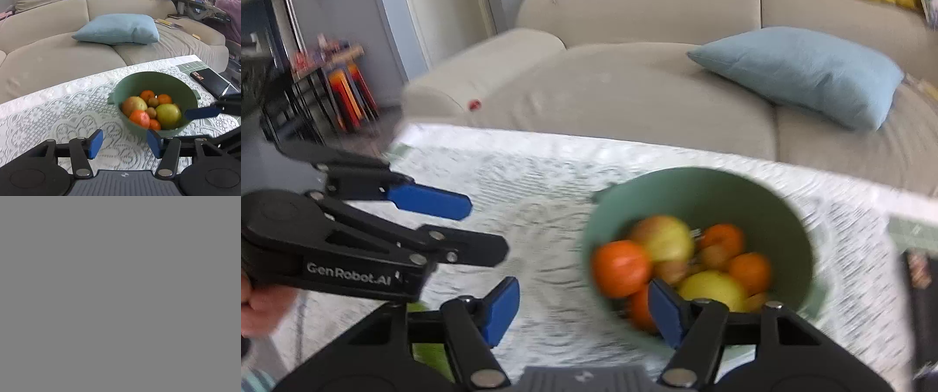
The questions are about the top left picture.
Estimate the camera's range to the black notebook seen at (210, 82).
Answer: approximately 469 mm
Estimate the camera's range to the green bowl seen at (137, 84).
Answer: approximately 383 mm
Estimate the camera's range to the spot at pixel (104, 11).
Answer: approximately 1026 mm
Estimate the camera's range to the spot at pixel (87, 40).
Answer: approximately 684 mm
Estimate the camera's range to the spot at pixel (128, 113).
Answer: approximately 320 mm
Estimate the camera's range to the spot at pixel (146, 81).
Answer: approximately 388 mm
